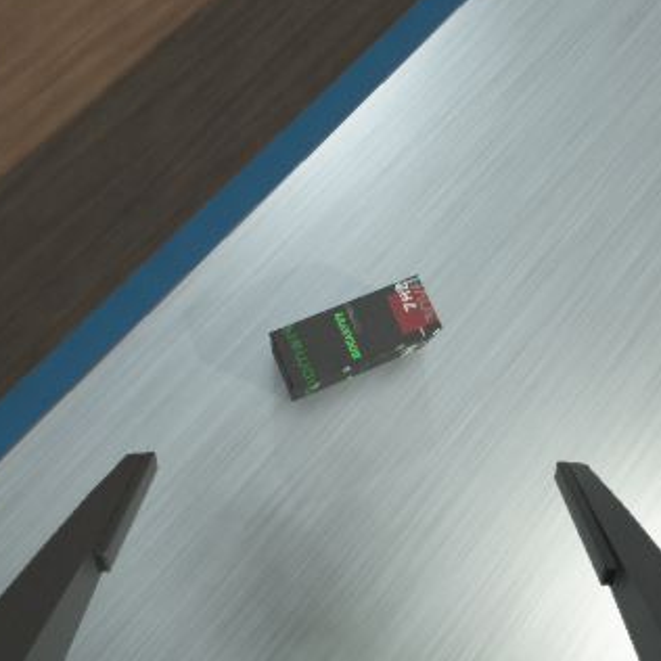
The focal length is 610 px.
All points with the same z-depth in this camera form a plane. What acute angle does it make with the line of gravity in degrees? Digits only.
76
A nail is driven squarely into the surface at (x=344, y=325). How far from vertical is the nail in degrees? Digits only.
0
